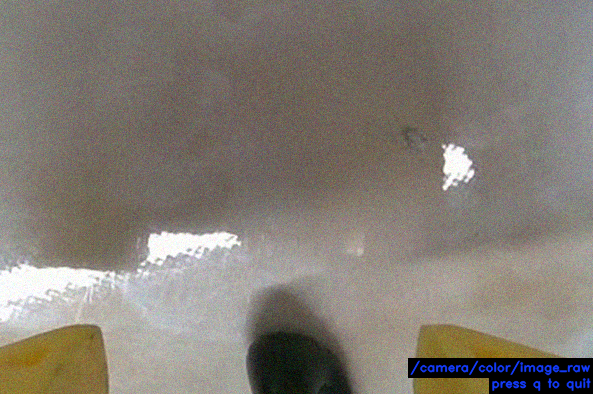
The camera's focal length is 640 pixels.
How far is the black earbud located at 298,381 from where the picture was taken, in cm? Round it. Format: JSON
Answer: {"result_cm": 10}
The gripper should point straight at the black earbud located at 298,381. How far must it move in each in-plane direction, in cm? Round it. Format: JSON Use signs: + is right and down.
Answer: {"right_cm": 1, "down_cm": 1}
